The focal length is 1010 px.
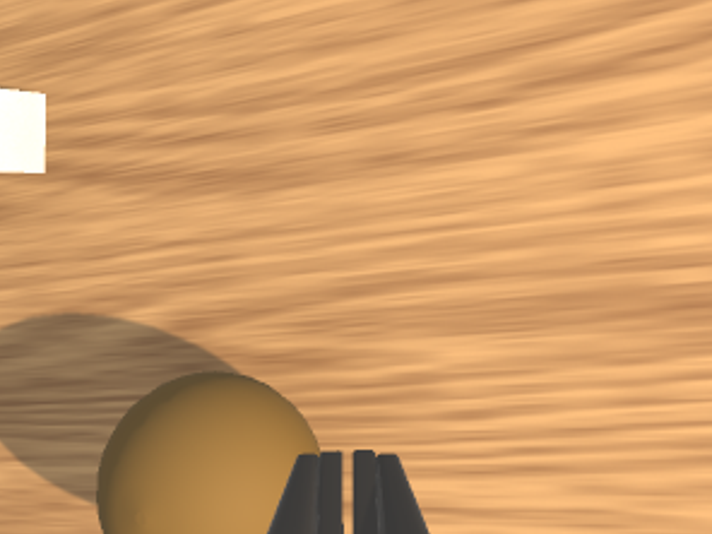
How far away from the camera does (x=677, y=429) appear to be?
275 millimetres

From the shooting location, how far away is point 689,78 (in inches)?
10.49

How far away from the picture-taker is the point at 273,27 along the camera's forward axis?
0.321 m

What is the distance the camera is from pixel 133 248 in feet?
1.154

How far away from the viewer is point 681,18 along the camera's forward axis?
26.6 centimetres

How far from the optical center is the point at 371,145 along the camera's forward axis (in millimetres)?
309

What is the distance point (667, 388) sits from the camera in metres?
0.275

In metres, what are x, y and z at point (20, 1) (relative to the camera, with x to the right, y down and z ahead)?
(-0.125, -0.099, 0.368)

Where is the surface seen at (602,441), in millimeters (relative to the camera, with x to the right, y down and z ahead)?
(68, 48, 284)

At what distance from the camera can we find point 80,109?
1.176ft

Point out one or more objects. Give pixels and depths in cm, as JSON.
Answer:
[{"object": "ball", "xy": [198, 484], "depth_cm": 27.0}]
